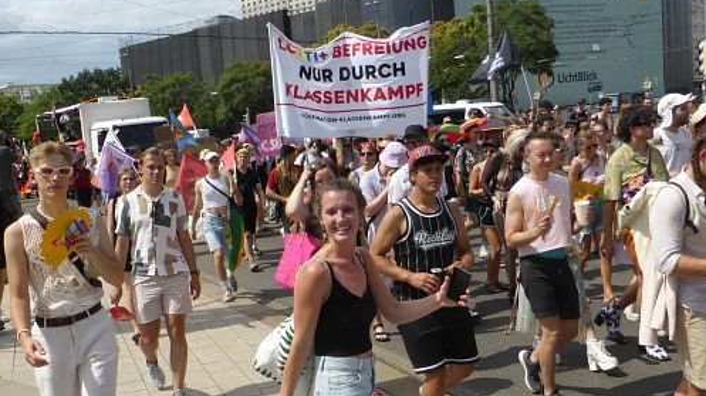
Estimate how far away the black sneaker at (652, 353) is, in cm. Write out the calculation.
Opposite edges: (638, 344), (670, 360)
True span across the view ≈ 25.3 cm
Span in pixels = √((670 − 638)² + (360 − 344)²) = 36 px
Focal length ≈ 720 px
Depth = focal length × true span ÷ span in pixels = 720 × 25.3 ÷ 36 = 506.0 cm
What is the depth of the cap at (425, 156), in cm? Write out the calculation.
Opposite edges: (406, 164), (444, 155)
True span across the view ≈ 21.1 cm
Span in pixels = √((444 − 406)² + (164 − 155)²) = 39 px
Depth = focal length × true span ÷ span in pixels = 720 × 21.1 ÷ 39 = 389.5 cm
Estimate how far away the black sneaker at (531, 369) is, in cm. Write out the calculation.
Opposite edges: (525, 348), (537, 395)
True span across the view ≈ 31.3 cm
Span in pixels = √((537 − 525)² + (395 − 348)²) = 49 px
Depth = focal length × true span ÷ span in pixels = 720 × 31.3 ÷ 49 = 459.9 cm
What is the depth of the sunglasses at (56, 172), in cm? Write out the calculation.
Opposite edges: (35, 171), (72, 171)
True span across the view ≈ 16.6 cm
Span in pixels = 72 − 35 = 37 px
Depth = focal length × true span ÷ span in pixels = 720 × 16.6 ÷ 37 = 323.0 cm
